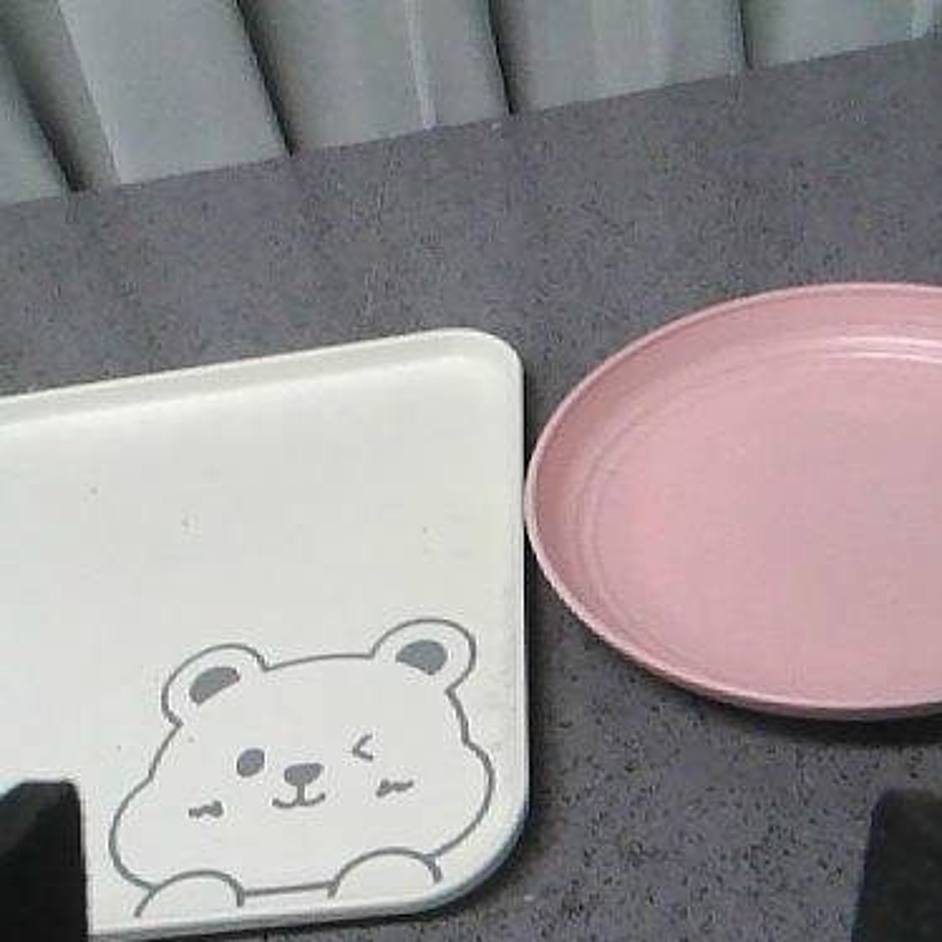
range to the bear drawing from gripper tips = 264 mm
